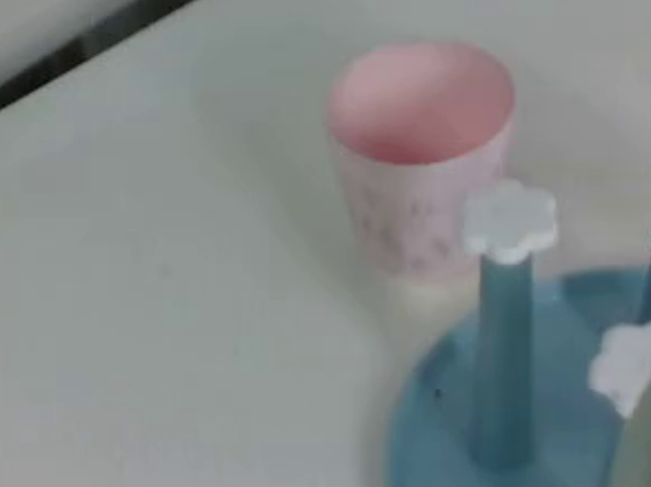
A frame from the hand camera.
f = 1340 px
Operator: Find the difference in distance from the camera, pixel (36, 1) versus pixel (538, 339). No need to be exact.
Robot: From the viewpoint, pixel (36, 1) is farther than pixel (538, 339) by approximately 0.21 m.
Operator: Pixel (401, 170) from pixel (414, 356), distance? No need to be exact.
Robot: From pixel (401, 170) to pixel (414, 356) it is 0.09 m.
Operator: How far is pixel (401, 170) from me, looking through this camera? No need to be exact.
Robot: Looking through the camera, pixel (401, 170) is about 0.53 m away.
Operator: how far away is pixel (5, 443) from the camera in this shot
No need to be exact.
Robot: The distance from the camera to pixel (5, 443) comes out to 0.56 m.
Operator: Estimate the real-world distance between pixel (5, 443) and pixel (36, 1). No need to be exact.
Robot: Pixel (36, 1) lies at a distance from pixel (5, 443) of about 0.31 m.
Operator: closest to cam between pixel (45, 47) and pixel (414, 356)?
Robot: Comparing pixel (45, 47) with pixel (414, 356), the nearer to the camera is pixel (414, 356).
